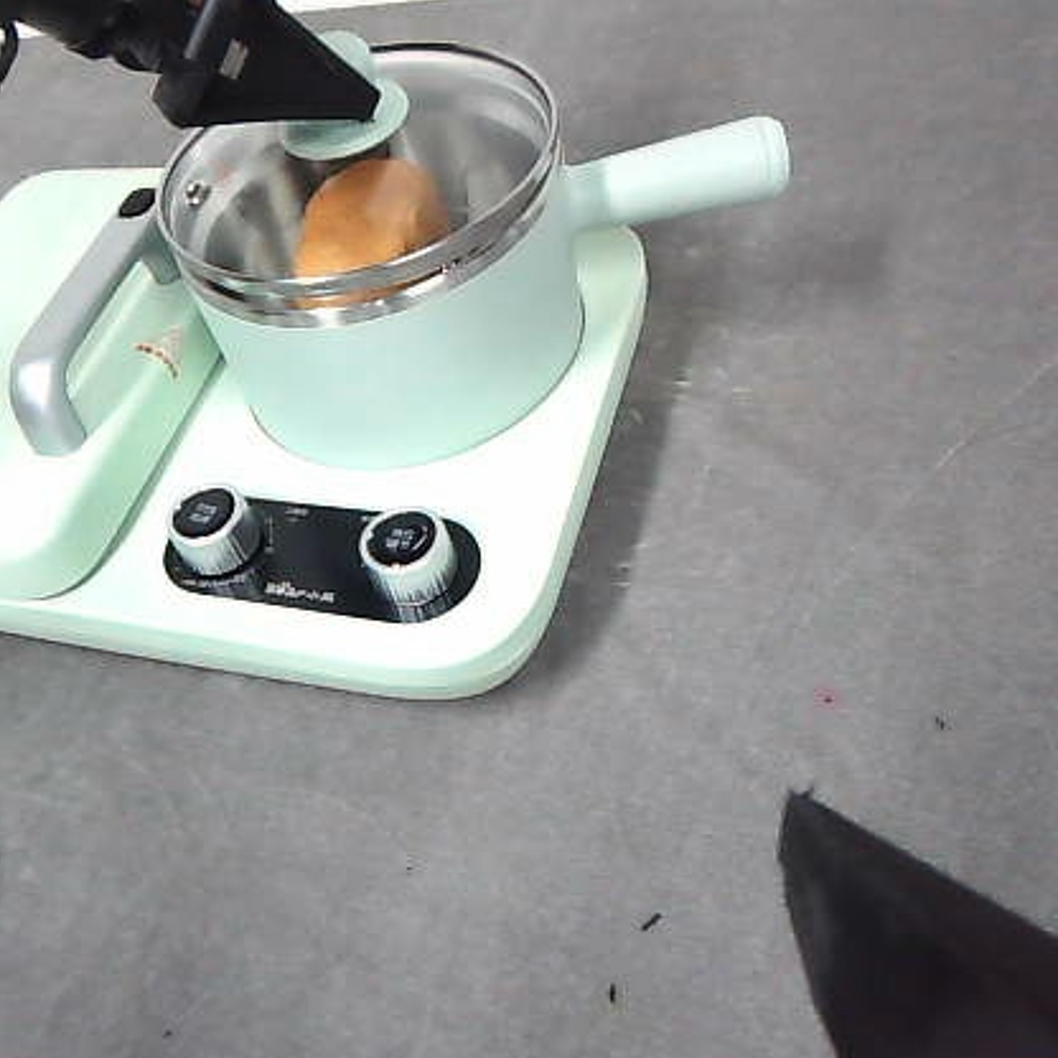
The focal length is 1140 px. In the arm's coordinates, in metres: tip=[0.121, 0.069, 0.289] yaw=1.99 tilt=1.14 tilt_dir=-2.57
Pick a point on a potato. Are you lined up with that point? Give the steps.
Potato: at (375, 217)
Spot straight below the gripper: below the image
Gap right in the image ≈ -0.044 m
Gap up in the image ≈ 0.329 m
Image right, in the arm's axes = (cos(yaw), sin(yaw)) = (cos(1.99), sin(1.99)) = (-0.407, 0.913)
Image up, in the arm's axes = (-sin(yaw), cos(yaw)) = (-0.913, -0.407)
Move = gap right × image right + gap up × image up = -0.044 × (-0.407, 0.913) + 0.329 × (-0.913, -0.407) = (-0.282, -0.174) m
New position = tip + move = (0.121, 0.069) + (-0.282, -0.174) = (-0.161, -0.105) m
Distance to move = √((-0.282)² + (-0.174)²) = 0.331 m
Lined up (within 0.02 m)? 0.331 ≥ 0.02, so no
